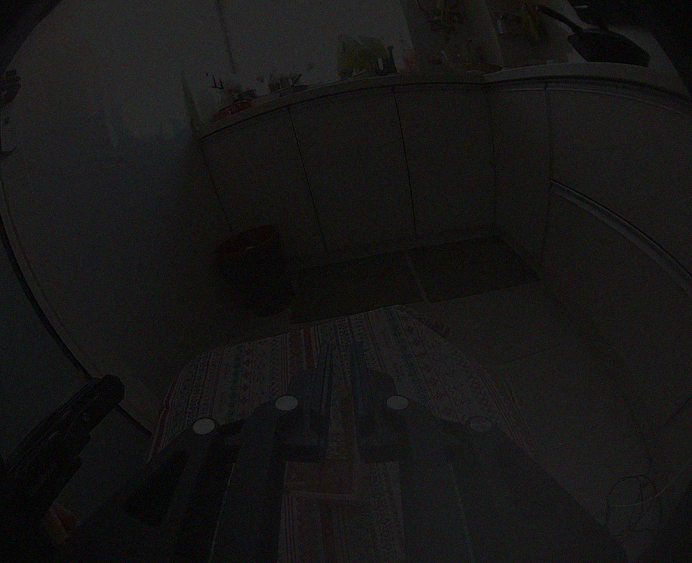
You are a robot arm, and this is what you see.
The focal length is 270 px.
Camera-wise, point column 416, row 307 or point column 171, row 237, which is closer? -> point column 171, row 237
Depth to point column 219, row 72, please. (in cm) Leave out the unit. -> 104.9
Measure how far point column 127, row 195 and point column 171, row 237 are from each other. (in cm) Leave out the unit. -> 22.6
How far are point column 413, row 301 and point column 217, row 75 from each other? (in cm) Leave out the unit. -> 154.3
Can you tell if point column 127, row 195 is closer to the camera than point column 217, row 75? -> Yes.
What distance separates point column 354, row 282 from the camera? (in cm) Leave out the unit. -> 112.9
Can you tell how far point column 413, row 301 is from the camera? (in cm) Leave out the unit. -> 95.5
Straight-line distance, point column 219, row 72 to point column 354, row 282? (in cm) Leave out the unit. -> 141.9
